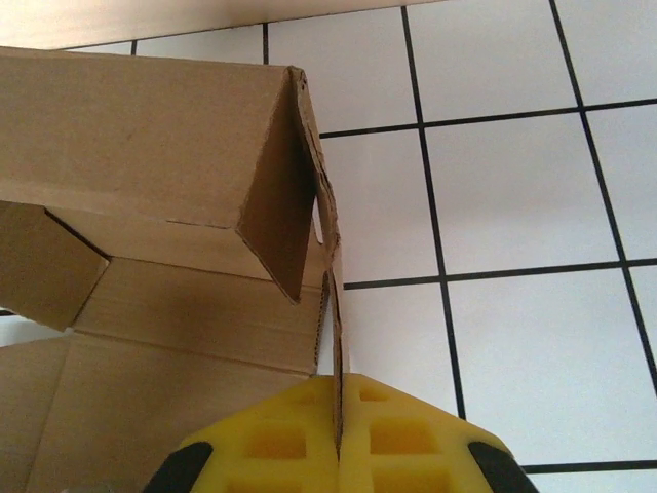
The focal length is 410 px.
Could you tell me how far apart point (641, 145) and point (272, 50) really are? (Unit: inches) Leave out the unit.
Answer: 9.6
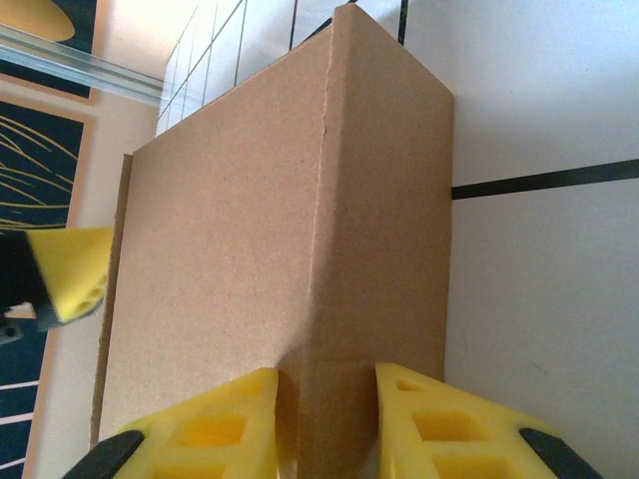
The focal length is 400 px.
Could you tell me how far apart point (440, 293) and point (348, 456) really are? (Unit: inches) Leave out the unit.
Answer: 2.0
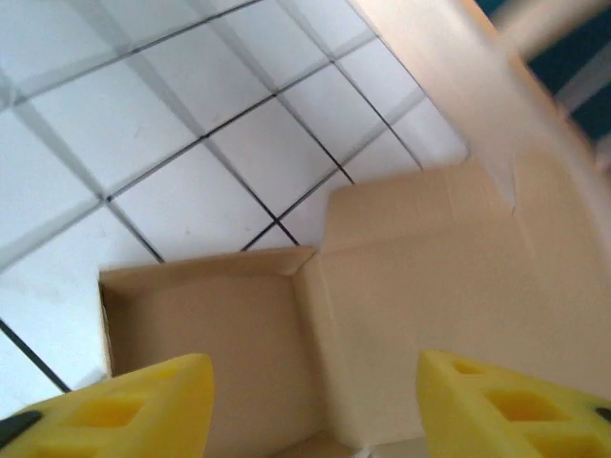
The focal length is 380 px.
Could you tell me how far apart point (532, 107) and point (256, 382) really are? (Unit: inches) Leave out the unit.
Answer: 16.5
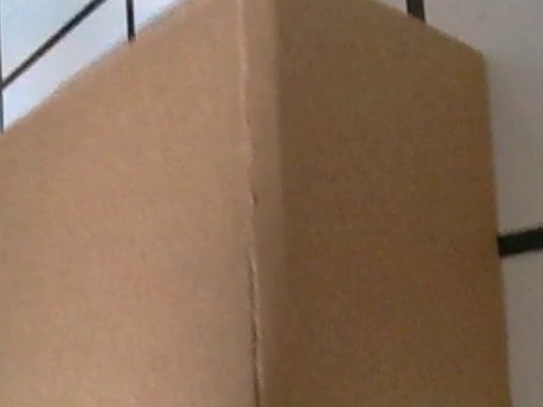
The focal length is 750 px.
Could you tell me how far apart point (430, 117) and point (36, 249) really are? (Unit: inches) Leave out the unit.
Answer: 3.1
